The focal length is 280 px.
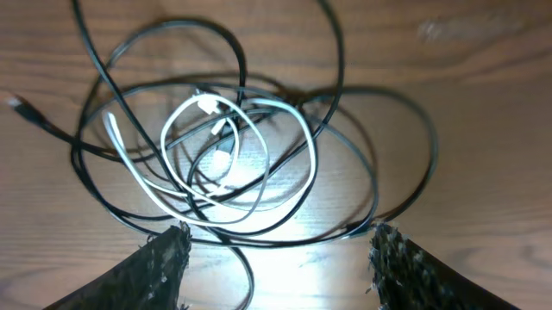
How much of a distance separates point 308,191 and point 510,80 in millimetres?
204

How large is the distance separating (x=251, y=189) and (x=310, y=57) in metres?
0.137

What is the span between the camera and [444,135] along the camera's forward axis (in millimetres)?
260

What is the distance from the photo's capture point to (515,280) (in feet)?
1.052

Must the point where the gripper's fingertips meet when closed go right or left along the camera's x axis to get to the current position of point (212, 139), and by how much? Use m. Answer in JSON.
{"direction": "left", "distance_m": 0.057}

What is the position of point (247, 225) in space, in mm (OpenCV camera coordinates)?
(-28, 76, 299)

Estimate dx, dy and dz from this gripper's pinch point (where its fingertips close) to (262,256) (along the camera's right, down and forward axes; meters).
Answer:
(-0.012, 0.080, 0.218)

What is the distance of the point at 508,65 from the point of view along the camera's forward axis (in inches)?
9.36

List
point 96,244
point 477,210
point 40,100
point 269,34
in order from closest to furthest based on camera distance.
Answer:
point 269,34 < point 40,100 < point 477,210 < point 96,244

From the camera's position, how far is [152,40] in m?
0.234

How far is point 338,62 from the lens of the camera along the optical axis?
9.40 inches

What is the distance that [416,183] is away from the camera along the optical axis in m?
0.279

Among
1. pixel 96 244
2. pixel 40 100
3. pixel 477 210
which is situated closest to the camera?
pixel 40 100

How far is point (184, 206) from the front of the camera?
0.291 metres

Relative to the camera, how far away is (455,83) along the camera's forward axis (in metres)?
0.243

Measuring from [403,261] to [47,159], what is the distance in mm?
327

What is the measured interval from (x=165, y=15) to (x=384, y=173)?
243 mm

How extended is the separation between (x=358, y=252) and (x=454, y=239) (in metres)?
0.104

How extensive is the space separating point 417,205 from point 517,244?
129 millimetres

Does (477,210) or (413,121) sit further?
(477,210)

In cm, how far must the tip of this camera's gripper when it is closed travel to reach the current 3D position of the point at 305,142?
17.7

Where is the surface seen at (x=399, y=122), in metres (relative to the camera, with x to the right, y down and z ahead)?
(0.116, -0.029, 0.257)

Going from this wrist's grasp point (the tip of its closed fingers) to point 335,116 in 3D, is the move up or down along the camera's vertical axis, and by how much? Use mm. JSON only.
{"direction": "up", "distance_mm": 69}

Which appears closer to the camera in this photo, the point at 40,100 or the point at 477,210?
the point at 40,100

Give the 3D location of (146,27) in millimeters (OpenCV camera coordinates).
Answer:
(-106, -105, 231)

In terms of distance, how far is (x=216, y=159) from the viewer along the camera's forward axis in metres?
0.272
